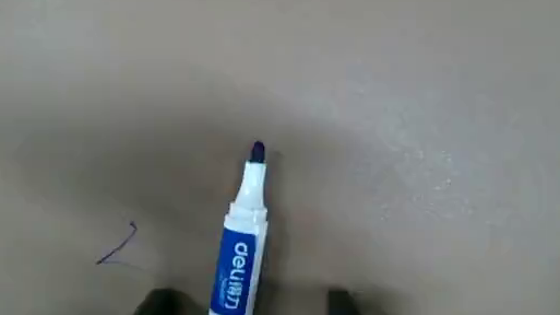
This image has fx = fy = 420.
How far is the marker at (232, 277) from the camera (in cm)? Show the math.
True span ≈ 1.4 cm
Opposite edges: (216, 275), (258, 282)
Apparent span = √((258 − 216)² + (282 − 275)²) = 43 px
Distance from the camera = focal length × true span / apparent span = 420 × 1.4 / 43 = 13.7 cm
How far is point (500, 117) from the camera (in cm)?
14.8
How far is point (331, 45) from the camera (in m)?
0.151
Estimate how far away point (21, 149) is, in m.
0.155
